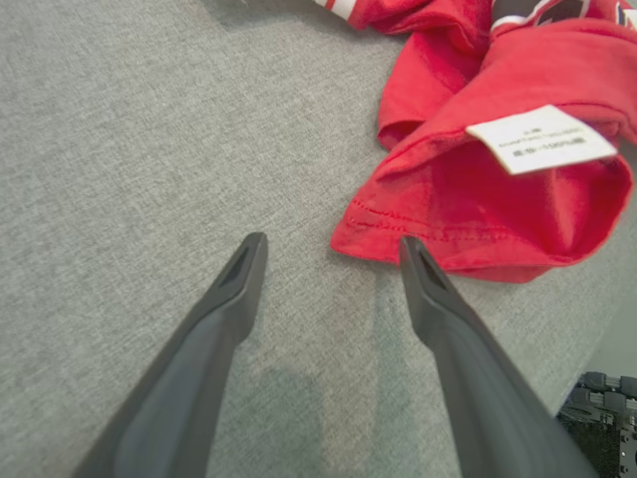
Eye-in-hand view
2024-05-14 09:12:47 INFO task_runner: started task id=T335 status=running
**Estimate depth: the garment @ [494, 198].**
12.0 centimetres.

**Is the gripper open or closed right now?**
The gripper is open.

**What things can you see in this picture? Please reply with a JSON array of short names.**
["red garment", "white label", "grey fabric-like surface", "two dark gripper fingers", "black object in the corner"]

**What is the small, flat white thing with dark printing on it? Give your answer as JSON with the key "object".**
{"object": "label"}

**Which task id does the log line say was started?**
Task T335

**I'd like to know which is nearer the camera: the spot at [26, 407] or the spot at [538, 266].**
The spot at [26, 407].

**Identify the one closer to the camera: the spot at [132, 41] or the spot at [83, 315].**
The spot at [83, 315].

